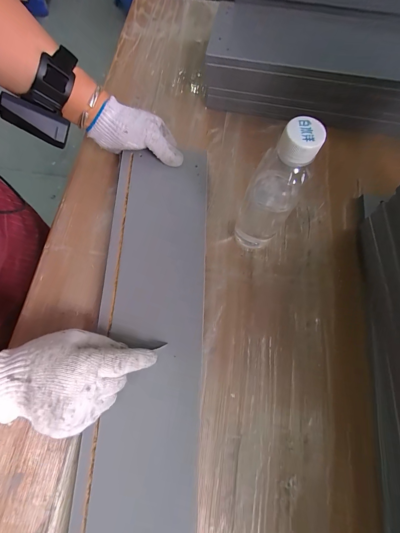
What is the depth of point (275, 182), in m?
0.25
